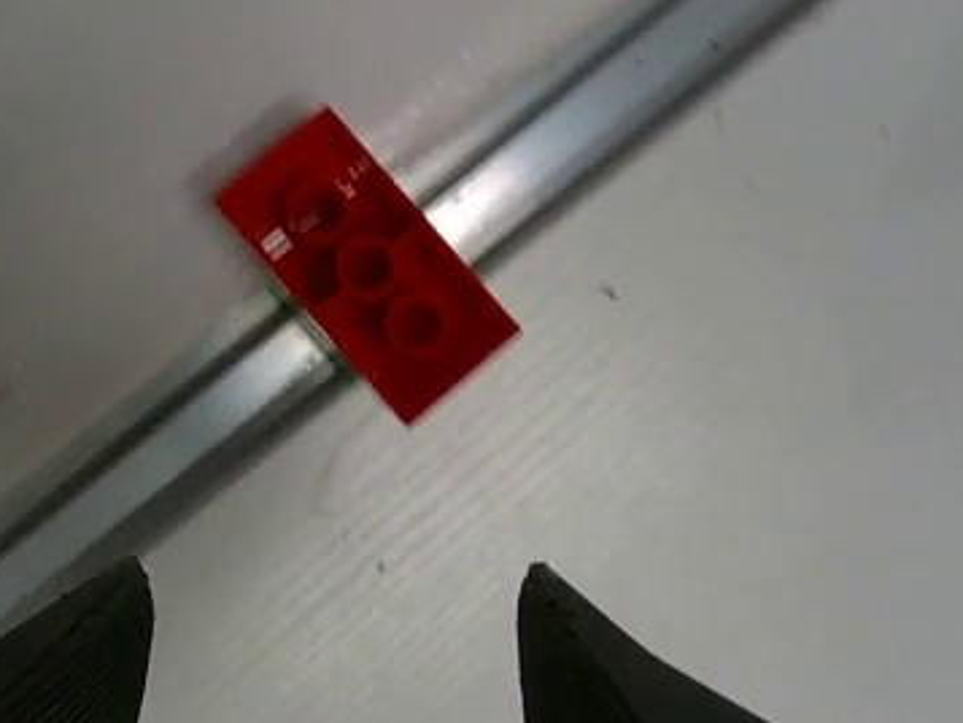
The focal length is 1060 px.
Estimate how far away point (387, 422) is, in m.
0.261
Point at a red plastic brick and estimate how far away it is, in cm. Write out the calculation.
Location: (352, 246)
Endpoints: (270, 152), (463, 378)
Apparent size = sqrt((463 - 270)^2 + (378 - 152)^2) = 297 px
Actual size: about 6.2 cm
Depth = focal length * actual size / apparent size = 1060 * 6.2 / 297 = 22.1 cm
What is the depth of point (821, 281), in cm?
27.5
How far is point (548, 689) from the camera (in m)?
0.116
